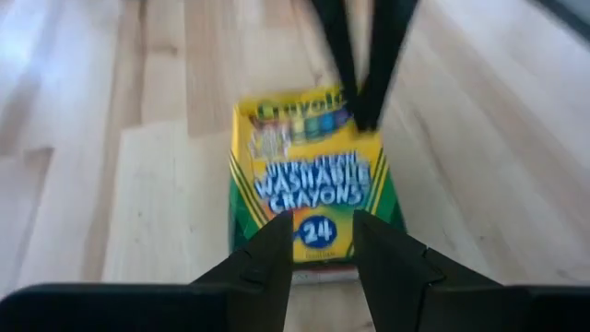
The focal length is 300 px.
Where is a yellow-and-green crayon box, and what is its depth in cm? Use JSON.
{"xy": [310, 167], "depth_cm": 13.6}
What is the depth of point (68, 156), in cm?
18.8
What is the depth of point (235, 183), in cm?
13.6
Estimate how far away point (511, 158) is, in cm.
16.3
